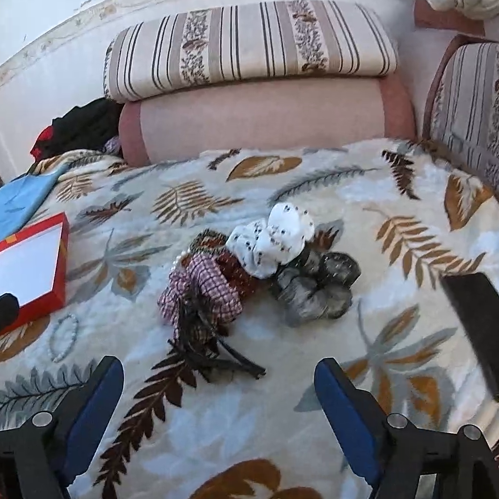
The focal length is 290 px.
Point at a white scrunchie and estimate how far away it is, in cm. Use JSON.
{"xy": [261, 245], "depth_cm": 24.5}
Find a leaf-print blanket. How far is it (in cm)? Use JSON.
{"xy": [235, 462], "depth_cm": 18.8}
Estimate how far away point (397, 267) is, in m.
0.287
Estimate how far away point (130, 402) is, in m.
0.235
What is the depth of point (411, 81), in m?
0.486
